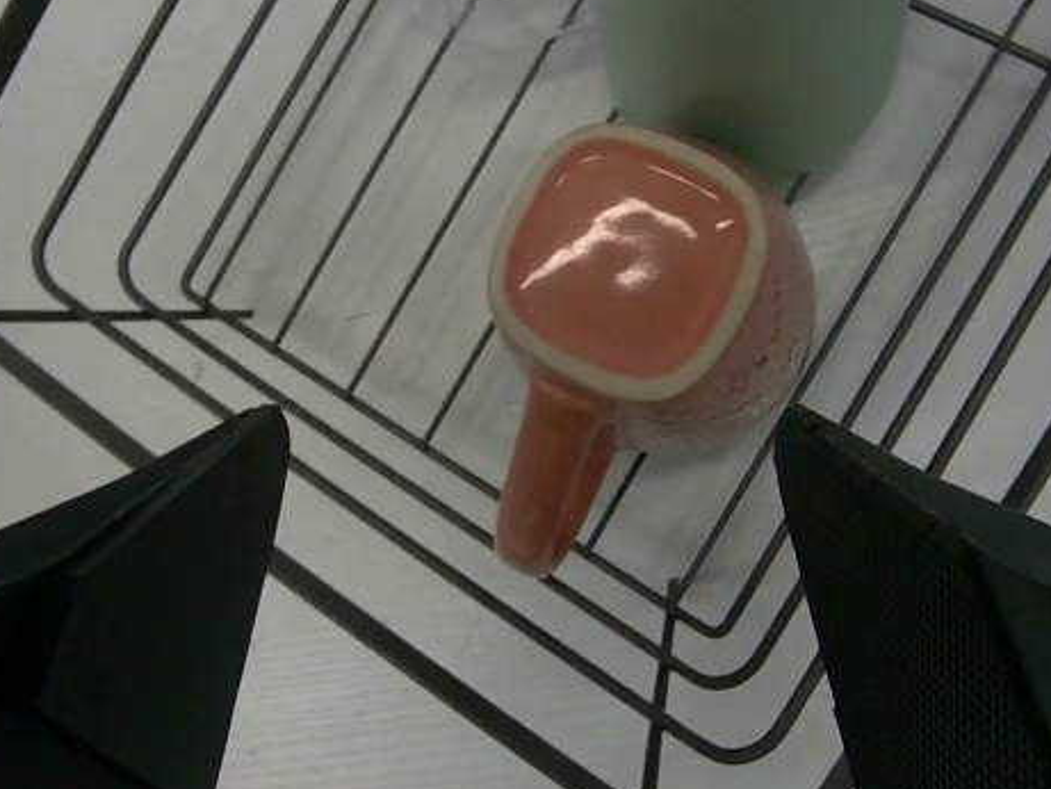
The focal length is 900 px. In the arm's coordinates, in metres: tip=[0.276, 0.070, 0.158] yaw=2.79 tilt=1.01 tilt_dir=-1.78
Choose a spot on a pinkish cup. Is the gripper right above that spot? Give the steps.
Pinkish cup: at (648, 267)
Spot straight below the gripper: (559, 414)
Gap right in the picture ≈ 0.019 m
Gap up in the picture ≈ 0.027 m
Picture right, in the arm's axes = (cos(yaw), sin(yaw)) = (cos(2.79), sin(2.79)) = (-0.939, 0.344)
Picture up, in the arm's axes = (-sin(yaw), cos(yaw)) = (-0.344, -0.939)
Move = gap right × picture right + gap up × picture up = 0.019 × (-0.939, 0.344) + 0.027 × (-0.344, -0.939) = (-0.027, -0.019) m
Target = tip + move = (0.276, 0.070) + (-0.027, -0.019) = (0.249, 0.051) m
Length of the move = √((-0.027)² + (-0.019)²) = 0.033 m
Lined up (within 0.02 m)? 0.033 ≥ 0.02, so no
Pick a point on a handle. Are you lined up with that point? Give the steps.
Handle: at (568, 438)
Spot straight below the gripper: (559, 414)
Gap right in the picture ≈ 0.001 m
Gap up in the picture ≈ -0.005 m
Picture right, in the arm's axes = (cos(yaw), sin(yaw)) = (cos(2.79), sin(2.79)) = (-0.939, 0.344)
Picture up, in the arm's axes = (-sin(yaw), cos(yaw)) = (-0.344, -0.939)
Move = gap right × picture right + gap up × picture up = 0.001 × (-0.939, 0.344) + (-0.005) × (-0.344, -0.939) = (0.001, 0.005) m
Target = tip + move = (0.276, 0.070) + (0.001, 0.005) = (0.277, 0.075) m
Length of the move = √(0.001² + 0.005²) = 0.005 m
Lined up (within 0.02 m)? 0.005 < 0.02, so yes
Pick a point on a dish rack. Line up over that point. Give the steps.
Dish rack: at (290, 160)
Spot straight below the gripper: (559, 414)
Gap right in the picture ≈ -0.121 m
Gap up in the picture ≈ 0.091 m
Picture right, in the arm's axes = (cos(yaw), sin(yaw)) = (cos(2.79), sin(2.79)) = (-0.939, 0.344)
Picture up, in the arm's axes = (-sin(yaw), cos(yaw)) = (-0.344, -0.939)
Move = gap right × picture right + gap up × picture up = -0.121 × (-0.939, 0.344) + 0.091 × (-0.344, -0.939) = (0.082, -0.127) m
Target = tip + move = (0.276, 0.070) + (0.082, -0.127) = (0.358, -0.057) m
Length of the move = √(0.082² + (-0.127)²) = 0.151 m
Already lined up (within 0.02 m)? 0.151 ≥ 0.02, so no
